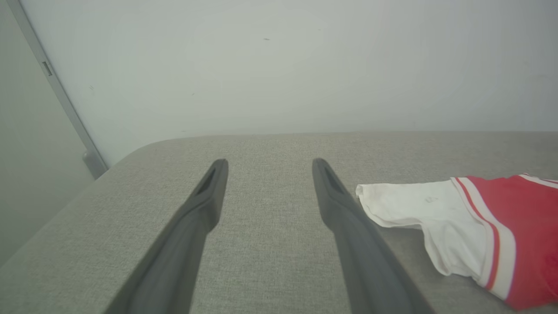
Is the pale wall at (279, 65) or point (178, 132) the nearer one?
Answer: The pale wall at (279, 65) is nearer.
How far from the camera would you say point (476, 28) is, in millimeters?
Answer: That's 429 millimeters.
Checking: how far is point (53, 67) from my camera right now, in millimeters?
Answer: 564 millimeters, roughly.
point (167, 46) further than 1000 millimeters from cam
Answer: Nope
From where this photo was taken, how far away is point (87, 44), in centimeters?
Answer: Roughly 52.3 centimeters.
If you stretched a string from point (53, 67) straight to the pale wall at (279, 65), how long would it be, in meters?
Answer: Best guess: 0.635 meters.
